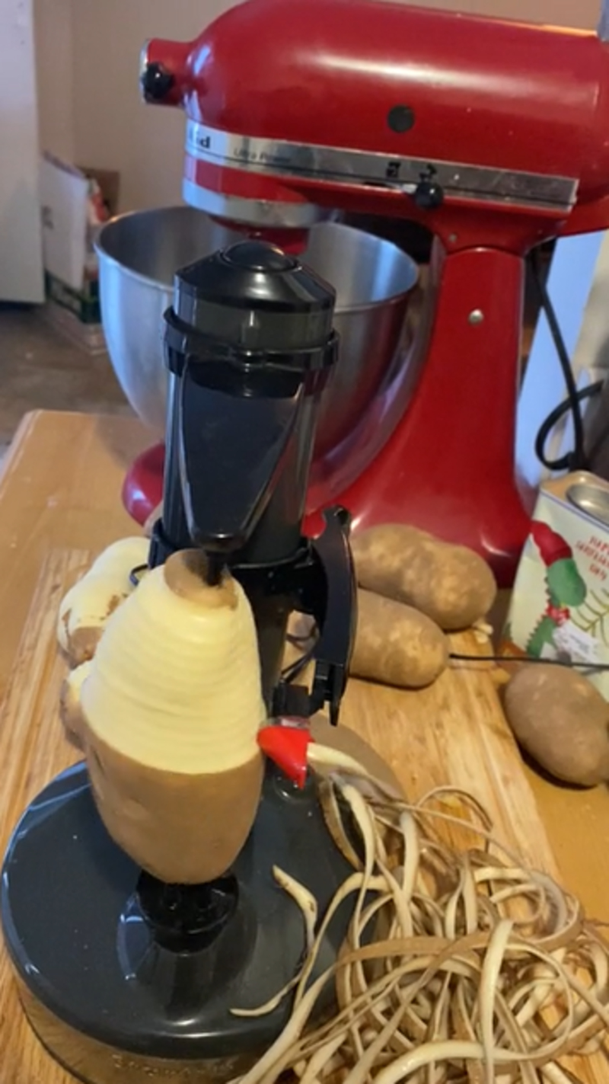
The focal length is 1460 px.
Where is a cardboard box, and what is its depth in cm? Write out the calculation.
Position in the image: (74, 243)
Edge pixels: (71, 165), (74, 338)
Size in the image = √((74 - 71)² + (338 - 165)²) = 173 px
Real size ≈ 24.1 cm
Depth = focal length × real size / size in the image = 1460 × 24.1 / 173 = 203.4 cm
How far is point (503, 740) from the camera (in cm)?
85.9
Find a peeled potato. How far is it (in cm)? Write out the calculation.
Position in the image: (178, 723)
Edge pixels: (174, 883), (178, 554)
Size in the image = √((178 - 174)² + (883 - 554)²) = 329 px
Real size ≈ 13.9 cm
Depth = focal length × real size / size in the image = 1460 × 13.9 / 329 = 61.7 cm
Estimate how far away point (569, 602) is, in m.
0.878
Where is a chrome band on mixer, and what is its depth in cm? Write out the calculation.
Position in the image: (377, 169)
Edge pixels: (186, 143), (575, 195)
Size in the image = √((575 - 186)² + (195 - 143)²) = 392 px
Real size ≈ 23.6 cm
Depth = focal length × real size / size in the image = 1460 × 23.6 / 392 = 87.9 cm
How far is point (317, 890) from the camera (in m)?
0.713
